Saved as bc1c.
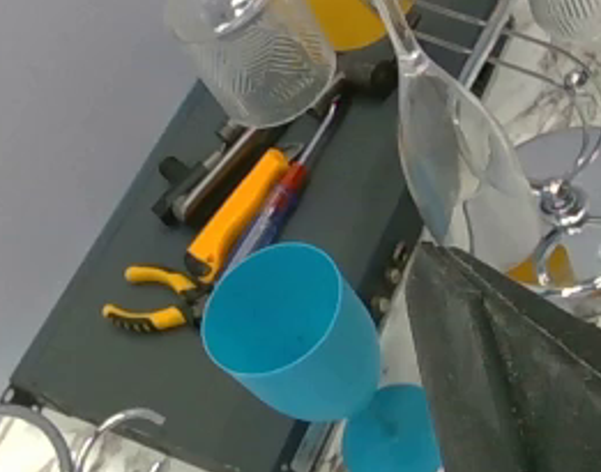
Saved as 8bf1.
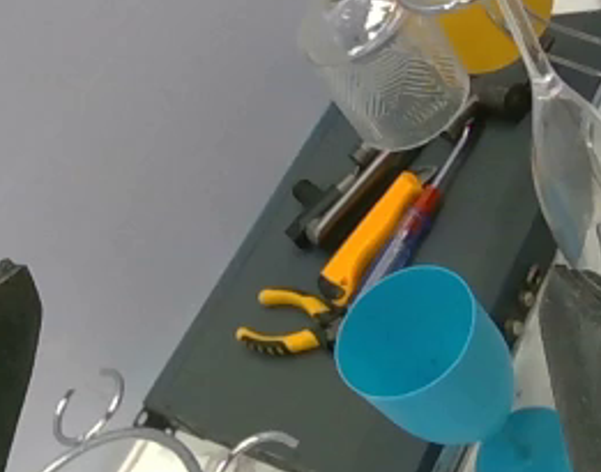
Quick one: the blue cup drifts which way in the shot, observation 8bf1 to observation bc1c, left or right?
Left.

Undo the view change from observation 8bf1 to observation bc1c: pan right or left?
Left.

